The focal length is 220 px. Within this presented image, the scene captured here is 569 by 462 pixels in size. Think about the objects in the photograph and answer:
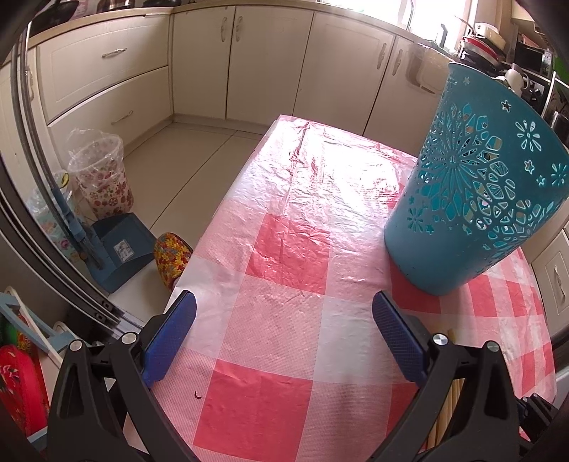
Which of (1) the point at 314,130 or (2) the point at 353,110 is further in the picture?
(2) the point at 353,110

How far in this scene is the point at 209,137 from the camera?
1076mm

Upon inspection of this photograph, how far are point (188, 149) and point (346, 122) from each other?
0.81 m

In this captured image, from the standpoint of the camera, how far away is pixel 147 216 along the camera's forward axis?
0.69 m

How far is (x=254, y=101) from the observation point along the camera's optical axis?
3.249 ft

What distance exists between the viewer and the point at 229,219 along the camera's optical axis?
160 mm

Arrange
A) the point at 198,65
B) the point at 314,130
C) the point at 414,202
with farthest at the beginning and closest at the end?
the point at 198,65 > the point at 314,130 > the point at 414,202

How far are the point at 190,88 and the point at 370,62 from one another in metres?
0.95

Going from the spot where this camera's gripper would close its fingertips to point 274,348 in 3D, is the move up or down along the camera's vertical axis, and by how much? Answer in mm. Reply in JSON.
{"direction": "down", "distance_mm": 32}

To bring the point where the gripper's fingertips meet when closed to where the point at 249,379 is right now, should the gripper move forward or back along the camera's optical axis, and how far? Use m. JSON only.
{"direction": "back", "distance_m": 0.034}

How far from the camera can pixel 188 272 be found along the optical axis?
0.421 feet

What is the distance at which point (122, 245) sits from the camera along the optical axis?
1.889 feet

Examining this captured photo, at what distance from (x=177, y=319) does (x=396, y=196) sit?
0.25 metres

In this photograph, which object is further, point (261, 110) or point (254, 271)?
point (261, 110)

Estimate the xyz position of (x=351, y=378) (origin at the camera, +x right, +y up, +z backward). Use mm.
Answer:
(41, -88, -104)

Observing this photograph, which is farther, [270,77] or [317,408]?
[270,77]

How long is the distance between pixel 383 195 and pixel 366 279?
0.12 meters

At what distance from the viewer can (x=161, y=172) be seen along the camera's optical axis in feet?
2.78

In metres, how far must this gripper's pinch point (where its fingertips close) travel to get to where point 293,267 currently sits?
0.02

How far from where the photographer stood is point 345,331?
12.5cm

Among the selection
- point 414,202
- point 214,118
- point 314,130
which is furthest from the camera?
point 214,118

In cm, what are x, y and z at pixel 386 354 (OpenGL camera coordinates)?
(6.9, -8.2, -11.7)

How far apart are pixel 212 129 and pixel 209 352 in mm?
1284

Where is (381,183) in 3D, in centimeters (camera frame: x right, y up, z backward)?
(11.9, 5.7, -24.1)

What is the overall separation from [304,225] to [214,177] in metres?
0.80

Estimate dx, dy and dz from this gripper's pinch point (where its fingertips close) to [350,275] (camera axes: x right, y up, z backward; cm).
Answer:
(4.9, 0.2, -2.2)

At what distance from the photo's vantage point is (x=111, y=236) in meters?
0.59
